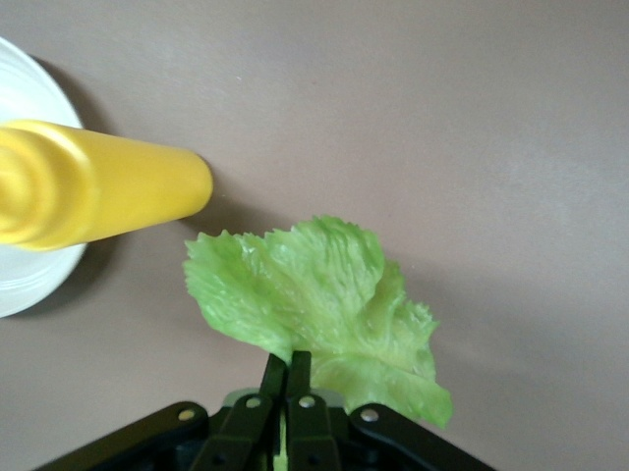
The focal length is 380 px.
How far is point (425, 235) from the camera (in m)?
0.257
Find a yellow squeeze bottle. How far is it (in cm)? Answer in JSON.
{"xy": [77, 185], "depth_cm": 13.1}
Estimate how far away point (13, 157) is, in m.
0.114
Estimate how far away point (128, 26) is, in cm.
25.0
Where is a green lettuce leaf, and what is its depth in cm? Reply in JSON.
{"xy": [315, 288], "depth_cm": 15.4}
